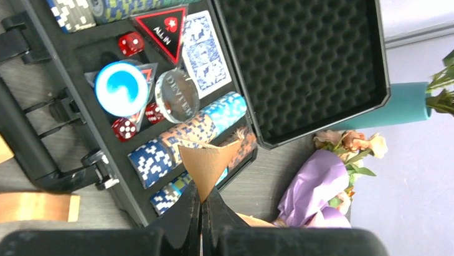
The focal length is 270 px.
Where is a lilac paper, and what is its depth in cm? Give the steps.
Position in the image: (321, 180)
Endpoints: (288, 188), (345, 188)
Size in the image = 345 - 288 = 57 px
Real size ≈ 11.2 cm
Depth = focal length · real size / size in the image = 270 · 11.2 / 57 = 53.1 cm
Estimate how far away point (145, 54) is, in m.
0.273
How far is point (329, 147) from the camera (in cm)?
58.2
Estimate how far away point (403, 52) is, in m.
0.810
